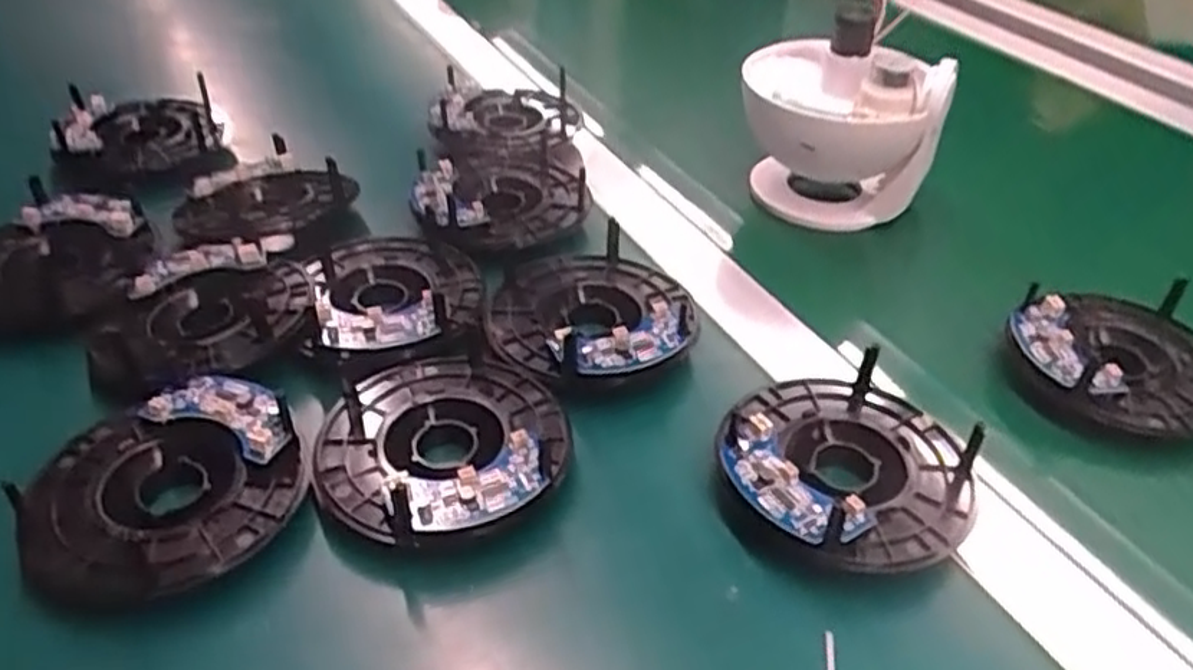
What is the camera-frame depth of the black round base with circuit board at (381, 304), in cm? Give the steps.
Edge pixels: (310, 294), (484, 282)
Physical span across the line of sight ≈ 8.6 cm
Span in pixels = √((484 - 310)² + (294 - 282)²) = 174 px
Focal length ≈ 890 px
Depth = focal length × physical span / span in pixels = 890 × 8.6 / 174 = 44.0 cm
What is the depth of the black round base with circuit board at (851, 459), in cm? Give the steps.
Edge pixels: (714, 439), (984, 439)
Physical span across the line of sight ≈ 11.0 cm
Span in pixels = 984 - 714 = 270 px
Depth = focal length × physical span / span in pixels = 890 × 11.0 / 270 = 36.3 cm
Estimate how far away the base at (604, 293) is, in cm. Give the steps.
Edge pixels: (506, 360), (669, 276)
Physical span across the line of sight ≈ 8.9 cm
Span in pixels = √((669 - 506)² + (360 - 276)²) = 183 px
Depth = focal length × physical span / span in pixels = 890 × 8.9 / 183 = 43.3 cm
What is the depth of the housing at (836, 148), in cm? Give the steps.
Edge pixels: (741, 85), (956, 85)
Physical span across the line of sight ≈ 13.6 cm
Span in pixels = 956 - 741 = 215 px
Depth = focal length × physical span / span in pixels = 890 × 13.6 / 215 = 56.3 cm
